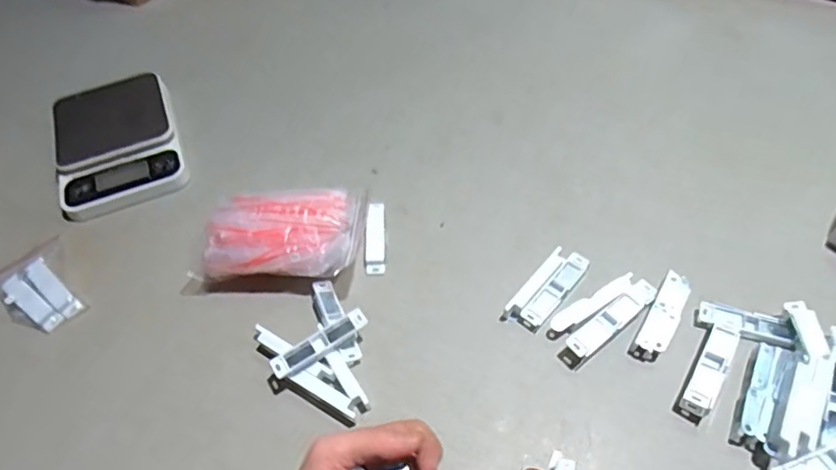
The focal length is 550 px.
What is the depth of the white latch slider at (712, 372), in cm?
50.4
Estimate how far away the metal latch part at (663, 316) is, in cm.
54.2
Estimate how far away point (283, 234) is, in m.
0.564
